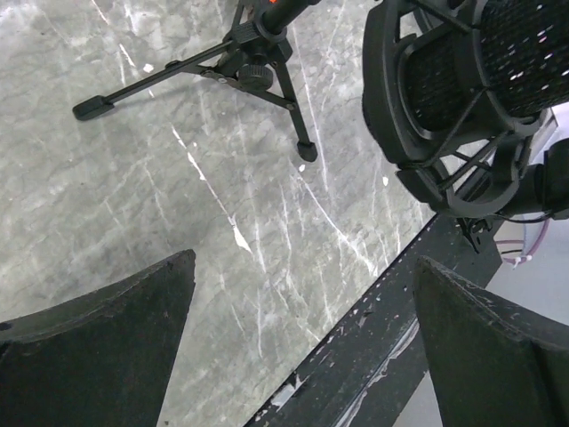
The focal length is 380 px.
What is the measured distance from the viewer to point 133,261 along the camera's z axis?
26.1 centimetres

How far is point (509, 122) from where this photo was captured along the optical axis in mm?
146

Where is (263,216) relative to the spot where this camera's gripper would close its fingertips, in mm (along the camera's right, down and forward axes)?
(-24, -16, 168)

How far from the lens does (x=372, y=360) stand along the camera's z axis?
0.358m

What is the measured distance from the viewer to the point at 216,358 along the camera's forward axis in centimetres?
28.2

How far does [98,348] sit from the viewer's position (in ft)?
0.291

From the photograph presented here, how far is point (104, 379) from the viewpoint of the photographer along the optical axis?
0.298 ft

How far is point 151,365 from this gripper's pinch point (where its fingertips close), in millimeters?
63

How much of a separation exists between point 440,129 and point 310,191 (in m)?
0.190

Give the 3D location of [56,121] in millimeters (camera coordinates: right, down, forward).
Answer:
(-139, -57, 247)

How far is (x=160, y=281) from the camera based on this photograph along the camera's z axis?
12.0 cm

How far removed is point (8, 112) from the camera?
23.5cm

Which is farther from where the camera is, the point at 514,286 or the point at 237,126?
the point at 514,286

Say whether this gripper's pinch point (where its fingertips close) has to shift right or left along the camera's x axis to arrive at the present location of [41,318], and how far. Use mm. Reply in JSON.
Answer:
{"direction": "left", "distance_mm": 60}

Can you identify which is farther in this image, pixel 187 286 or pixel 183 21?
pixel 183 21

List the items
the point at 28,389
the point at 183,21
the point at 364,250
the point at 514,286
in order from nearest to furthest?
1. the point at 28,389
2. the point at 183,21
3. the point at 364,250
4. the point at 514,286

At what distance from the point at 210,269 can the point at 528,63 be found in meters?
0.232

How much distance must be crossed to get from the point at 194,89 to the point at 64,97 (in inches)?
3.39

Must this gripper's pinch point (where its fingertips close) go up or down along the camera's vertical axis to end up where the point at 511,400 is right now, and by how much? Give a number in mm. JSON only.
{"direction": "down", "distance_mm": 17}

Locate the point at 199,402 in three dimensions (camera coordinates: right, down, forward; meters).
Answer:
(-0.059, 0.132, 0.272)

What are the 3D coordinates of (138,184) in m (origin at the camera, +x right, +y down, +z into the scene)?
(-0.098, -0.020, 0.268)

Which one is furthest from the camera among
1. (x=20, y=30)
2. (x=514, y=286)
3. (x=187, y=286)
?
(x=514, y=286)

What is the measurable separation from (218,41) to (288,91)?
8.2 cm

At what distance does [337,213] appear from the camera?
36.0 cm

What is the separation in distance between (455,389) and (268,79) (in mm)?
202

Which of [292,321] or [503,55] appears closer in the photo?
[503,55]

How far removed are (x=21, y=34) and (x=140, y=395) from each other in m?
0.238
